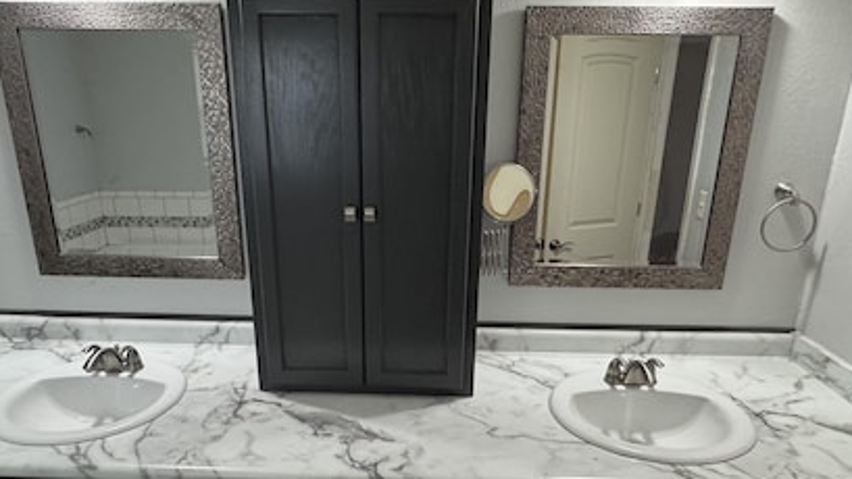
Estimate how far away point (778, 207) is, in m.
1.523
